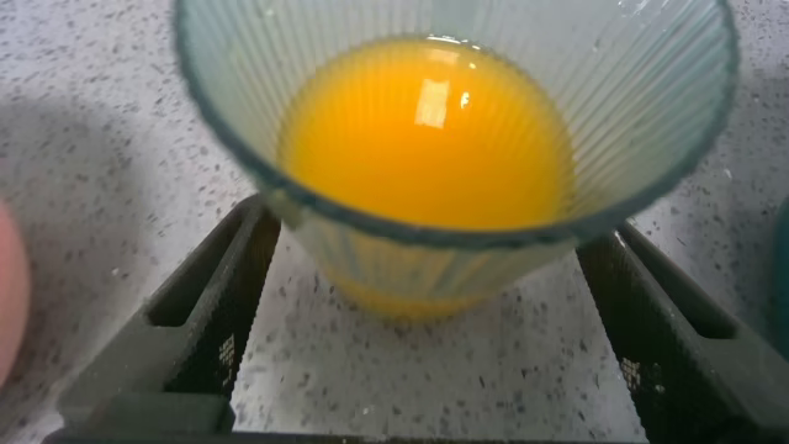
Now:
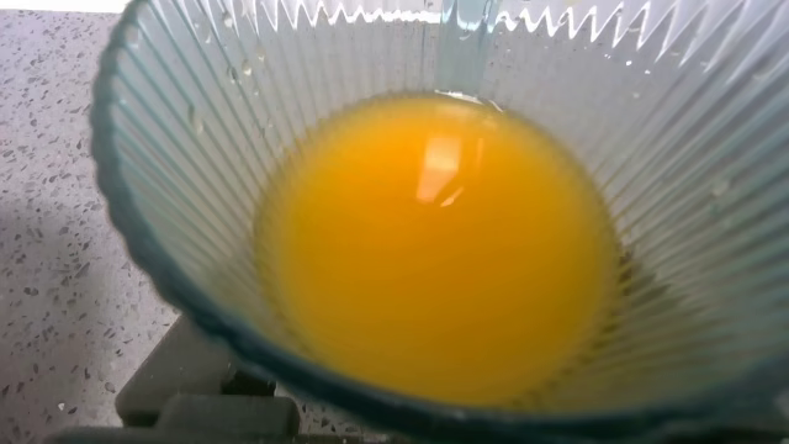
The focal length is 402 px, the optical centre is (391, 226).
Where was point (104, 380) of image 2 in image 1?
[149, 254]
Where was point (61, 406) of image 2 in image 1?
[114, 272]
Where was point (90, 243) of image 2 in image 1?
[131, 140]
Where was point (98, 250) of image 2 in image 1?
[138, 147]
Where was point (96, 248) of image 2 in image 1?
[137, 145]
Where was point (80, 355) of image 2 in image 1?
[128, 233]
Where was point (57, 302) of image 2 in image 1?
[105, 188]
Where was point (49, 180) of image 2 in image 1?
[90, 81]
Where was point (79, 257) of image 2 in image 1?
[122, 151]
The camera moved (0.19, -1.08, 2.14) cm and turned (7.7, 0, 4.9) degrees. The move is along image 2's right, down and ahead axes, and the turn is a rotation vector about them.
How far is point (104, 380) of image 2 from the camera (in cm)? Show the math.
Same point in image 1: (149, 254)
Lens distortion: small
Corrected for the turn = (149, 254) rotated by (-7.7, 0, -4.9) degrees = (149, 330)
Shift in y = 330 - 380 = -50 px
Pixels from centre = 330 - 226 = 104 px
Depth = (focal length · move down - pixels from centre · move ahead) / shift = (402 · (-1.08) - 104 · 2.14) / (-50) = (-434.16 - 222.56) / (-50) = -656.72 / (-50) = 13.1 cm
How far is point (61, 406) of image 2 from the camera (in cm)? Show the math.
Same point in image 1: (114, 272)
Lens distortion: small
Corrected for the turn = (114, 272) rotated by (-7.7, 0, -4.9) degrees = (113, 352)
Shift in y = 352 - 406 = -54 px
Pixels from centre = 352 - 226 = 126 px
Depth = (focal length · move down - pixels from centre · move ahead) / shift = (402 · (-1.08) - 126 · 2.14) / (-54) = (-434.16 - 269.64) / (-54) = -703.8 / (-54) = 13.0 cm
